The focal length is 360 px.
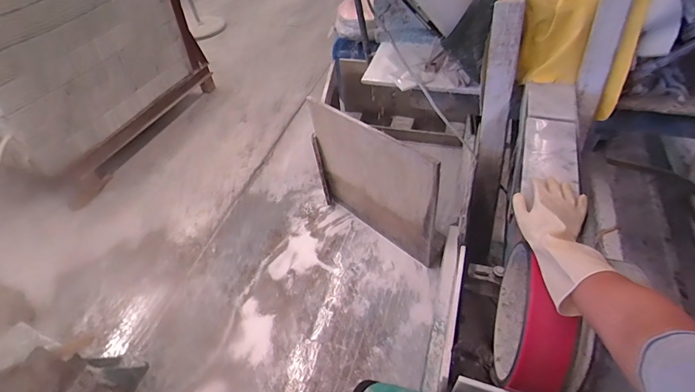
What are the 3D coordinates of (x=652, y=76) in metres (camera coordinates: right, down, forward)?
(0.699, -0.272, 0.830)

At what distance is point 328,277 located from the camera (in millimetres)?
1467

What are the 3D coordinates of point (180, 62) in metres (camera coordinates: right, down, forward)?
(-0.944, -0.754, 2.047)

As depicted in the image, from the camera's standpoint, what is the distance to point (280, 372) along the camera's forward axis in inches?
48.57

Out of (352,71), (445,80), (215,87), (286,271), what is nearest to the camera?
(445,80)

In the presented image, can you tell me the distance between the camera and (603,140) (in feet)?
3.562

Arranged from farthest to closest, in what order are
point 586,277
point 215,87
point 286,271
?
point 215,87, point 286,271, point 586,277

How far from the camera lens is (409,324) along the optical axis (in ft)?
4.264

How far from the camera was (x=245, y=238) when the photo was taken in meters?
1.615

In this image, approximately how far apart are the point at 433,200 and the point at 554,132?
0.409 m

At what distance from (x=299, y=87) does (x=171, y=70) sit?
2.367ft

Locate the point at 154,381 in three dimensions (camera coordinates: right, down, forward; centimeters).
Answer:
(-66.7, 64.2, 125.4)

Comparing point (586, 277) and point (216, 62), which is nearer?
point (586, 277)

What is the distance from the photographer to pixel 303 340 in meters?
1.296

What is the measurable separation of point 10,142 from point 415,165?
167.7 centimetres

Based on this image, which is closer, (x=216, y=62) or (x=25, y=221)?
(x=25, y=221)

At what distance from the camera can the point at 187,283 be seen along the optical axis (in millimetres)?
1484

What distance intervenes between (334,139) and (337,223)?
0.462 meters

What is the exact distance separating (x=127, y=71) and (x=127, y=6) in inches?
11.48

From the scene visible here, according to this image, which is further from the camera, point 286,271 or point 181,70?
point 181,70

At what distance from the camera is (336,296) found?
140.4cm

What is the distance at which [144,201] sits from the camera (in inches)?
71.39

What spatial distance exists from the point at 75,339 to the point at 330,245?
1.033 meters
